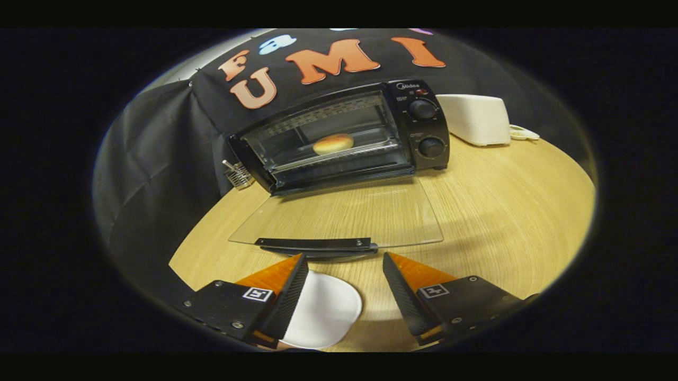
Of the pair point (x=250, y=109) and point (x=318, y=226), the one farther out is point (x=250, y=109).
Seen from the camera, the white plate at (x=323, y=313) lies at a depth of 13.5 cm.
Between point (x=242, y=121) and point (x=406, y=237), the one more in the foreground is point (x=406, y=237).
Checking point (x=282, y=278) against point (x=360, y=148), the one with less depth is point (x=282, y=278).
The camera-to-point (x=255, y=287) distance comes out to 8.4 cm.
